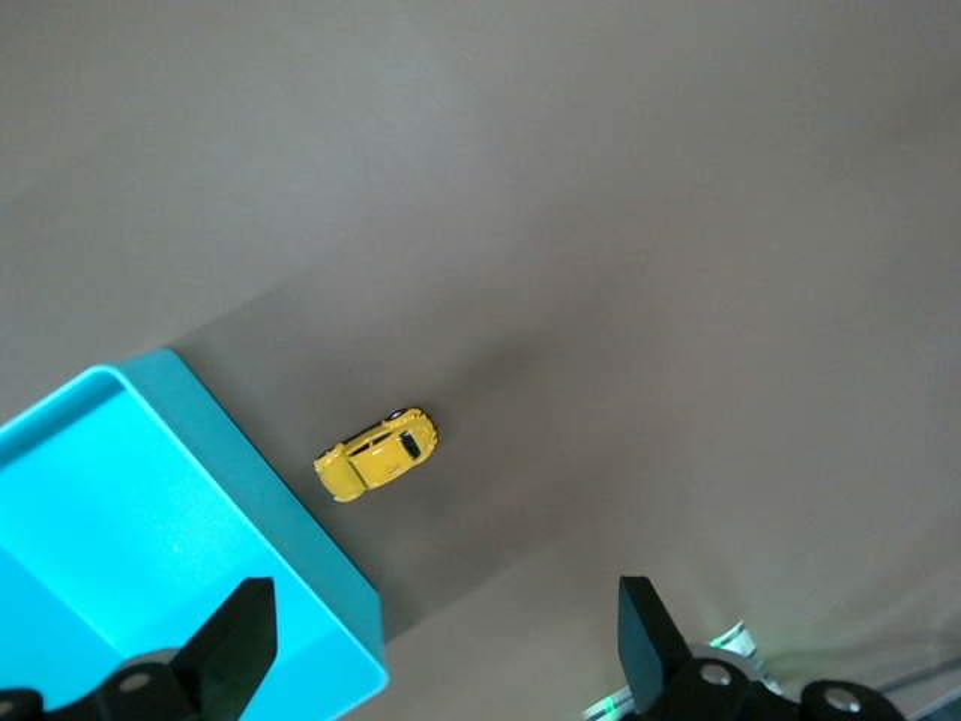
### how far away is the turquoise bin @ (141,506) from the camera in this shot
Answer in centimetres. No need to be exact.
50 centimetres

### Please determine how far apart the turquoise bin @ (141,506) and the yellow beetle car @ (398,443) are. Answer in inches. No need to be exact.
9 inches

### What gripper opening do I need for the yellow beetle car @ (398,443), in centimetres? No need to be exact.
5 centimetres

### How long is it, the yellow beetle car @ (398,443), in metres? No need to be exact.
0.10 metres

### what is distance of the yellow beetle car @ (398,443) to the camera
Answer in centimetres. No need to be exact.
48 centimetres

